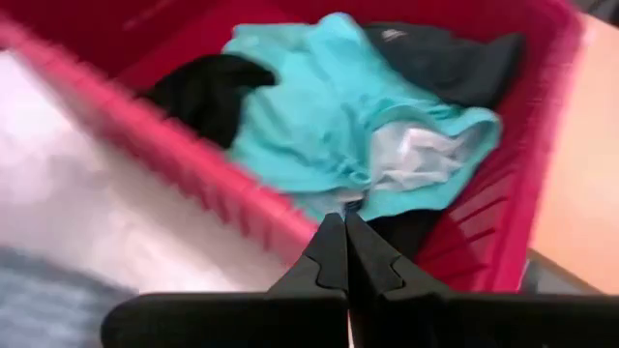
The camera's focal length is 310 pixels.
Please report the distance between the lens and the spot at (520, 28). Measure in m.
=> I'd say 0.400 meters.
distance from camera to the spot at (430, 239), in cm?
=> It's about 35.7 centimeters away.
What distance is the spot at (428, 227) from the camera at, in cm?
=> It's about 37.1 centimeters away.
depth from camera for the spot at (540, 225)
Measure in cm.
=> Around 46.8 centimeters.
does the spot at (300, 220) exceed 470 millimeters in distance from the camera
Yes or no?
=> no
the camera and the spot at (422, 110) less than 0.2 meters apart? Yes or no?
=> no
